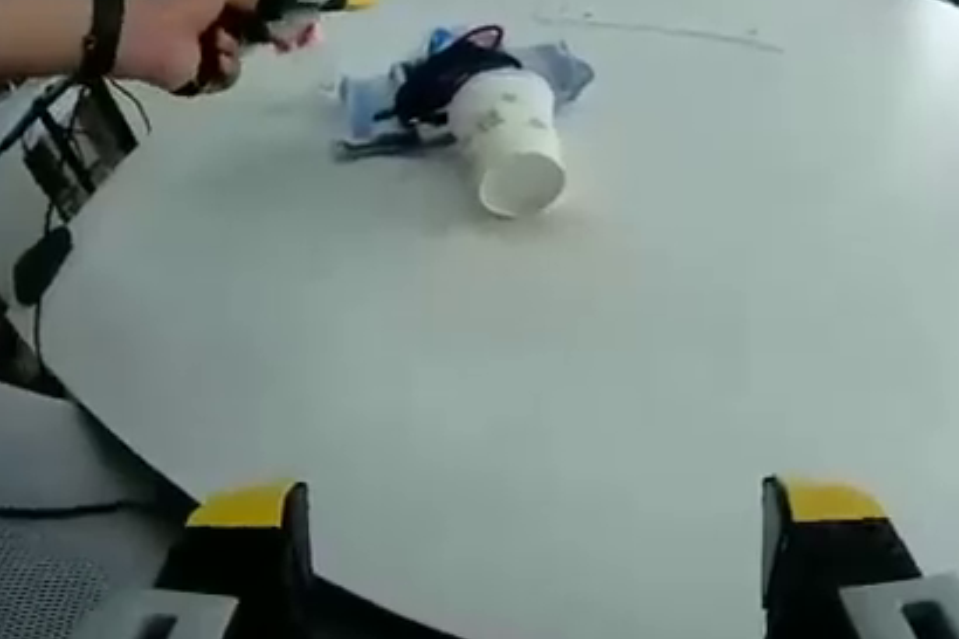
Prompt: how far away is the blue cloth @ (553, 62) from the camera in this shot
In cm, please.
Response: 40.4 cm.

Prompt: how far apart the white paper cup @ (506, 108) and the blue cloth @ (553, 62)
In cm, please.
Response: 15.0 cm.

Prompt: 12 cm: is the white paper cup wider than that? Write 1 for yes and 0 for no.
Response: 0

